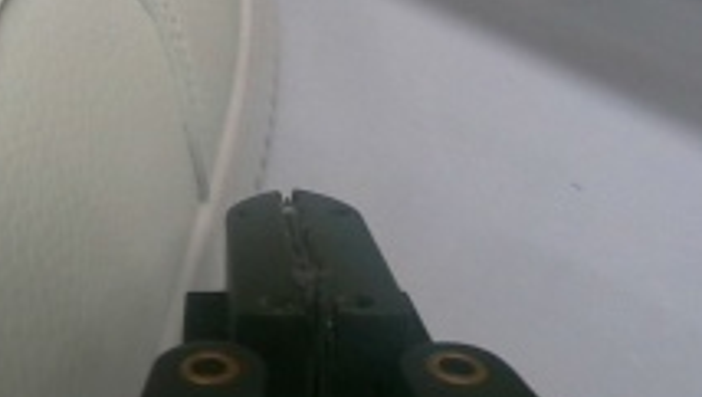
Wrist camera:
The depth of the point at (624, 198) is 166 millimeters.
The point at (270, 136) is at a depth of 168 millimeters.
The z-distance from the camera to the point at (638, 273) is 159 millimeters.
